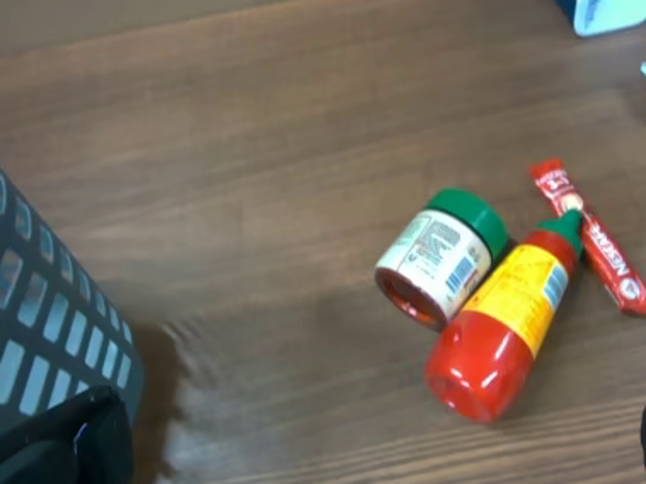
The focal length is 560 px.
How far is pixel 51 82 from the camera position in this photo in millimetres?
626

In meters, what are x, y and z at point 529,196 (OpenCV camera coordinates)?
(0.175, -0.038, 0.451)

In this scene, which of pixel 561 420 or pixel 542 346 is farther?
pixel 542 346

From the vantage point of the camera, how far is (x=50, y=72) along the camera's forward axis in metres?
0.63

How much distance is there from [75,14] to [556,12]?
1.717 feet

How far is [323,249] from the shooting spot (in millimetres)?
461

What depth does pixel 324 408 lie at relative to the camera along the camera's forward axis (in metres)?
0.40

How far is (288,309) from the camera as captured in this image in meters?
0.44

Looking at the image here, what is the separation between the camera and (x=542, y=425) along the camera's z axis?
363mm

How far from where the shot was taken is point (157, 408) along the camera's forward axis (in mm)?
420

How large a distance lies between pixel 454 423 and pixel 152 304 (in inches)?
9.98

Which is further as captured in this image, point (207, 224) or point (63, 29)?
point (63, 29)

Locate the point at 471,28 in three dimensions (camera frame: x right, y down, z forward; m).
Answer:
(0.158, -0.228, 0.565)

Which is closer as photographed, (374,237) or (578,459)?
(578,459)

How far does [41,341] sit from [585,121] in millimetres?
452

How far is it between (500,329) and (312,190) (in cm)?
22.1

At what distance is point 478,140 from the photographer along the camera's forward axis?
0.49 meters

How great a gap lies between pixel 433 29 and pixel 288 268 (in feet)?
1.01

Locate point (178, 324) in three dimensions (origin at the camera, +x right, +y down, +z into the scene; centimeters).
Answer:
(-11.1, 6.4, 45.1)

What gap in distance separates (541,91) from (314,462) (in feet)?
1.26

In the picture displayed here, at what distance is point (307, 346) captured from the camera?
0.42 meters

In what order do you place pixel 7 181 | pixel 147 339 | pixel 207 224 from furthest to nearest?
pixel 207 224 → pixel 147 339 → pixel 7 181

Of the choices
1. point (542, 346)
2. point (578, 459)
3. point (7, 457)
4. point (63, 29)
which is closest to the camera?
point (7, 457)
